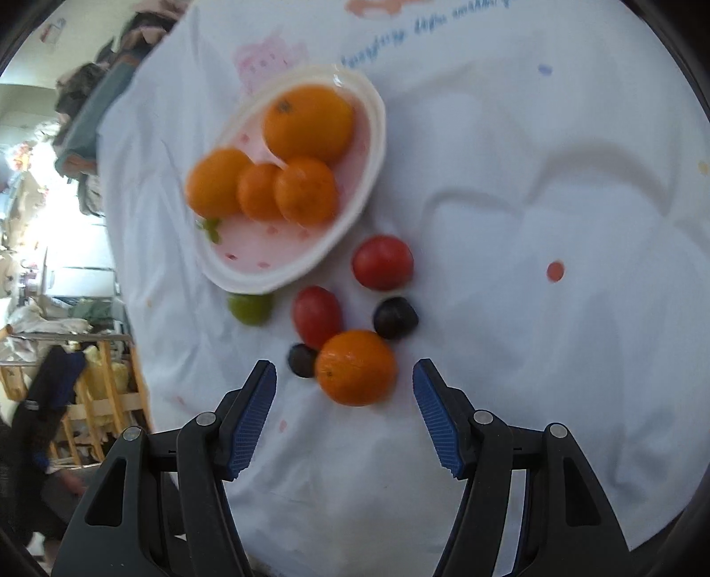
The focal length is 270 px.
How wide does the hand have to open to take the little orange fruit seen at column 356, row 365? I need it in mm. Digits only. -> 43
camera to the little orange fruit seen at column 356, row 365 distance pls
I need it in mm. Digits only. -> 132
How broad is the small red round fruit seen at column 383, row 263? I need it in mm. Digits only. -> 33
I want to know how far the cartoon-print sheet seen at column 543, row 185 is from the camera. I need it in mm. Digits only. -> 107
